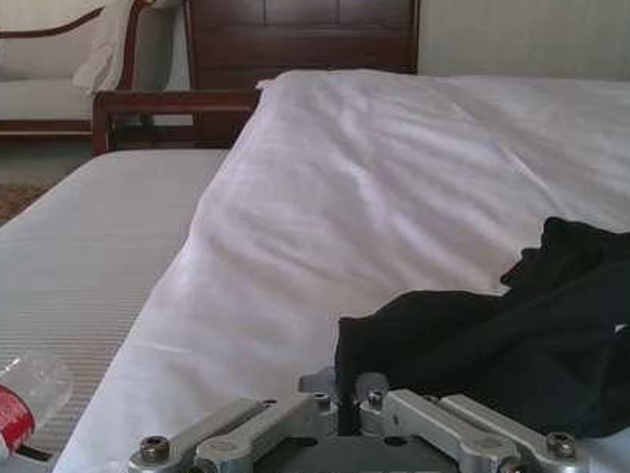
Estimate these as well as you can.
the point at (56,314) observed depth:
800 mm
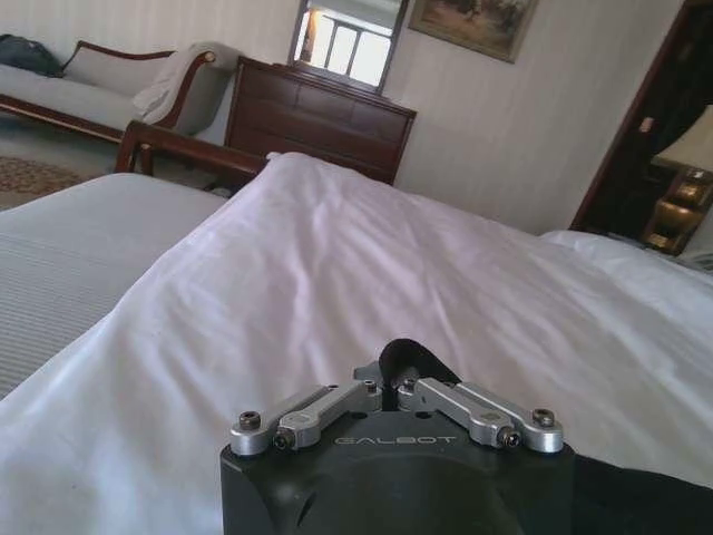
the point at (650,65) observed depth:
3108 mm
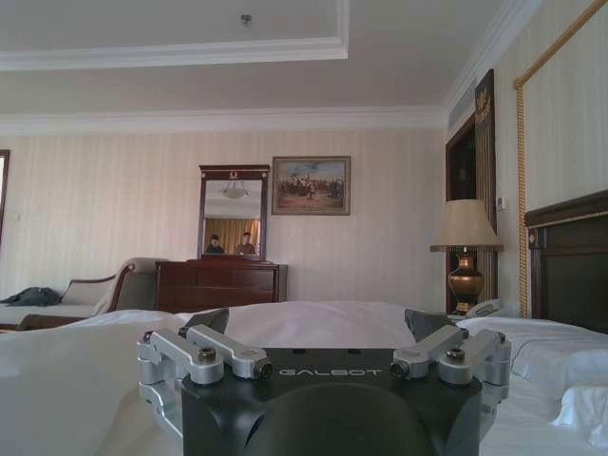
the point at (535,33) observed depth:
1959 mm
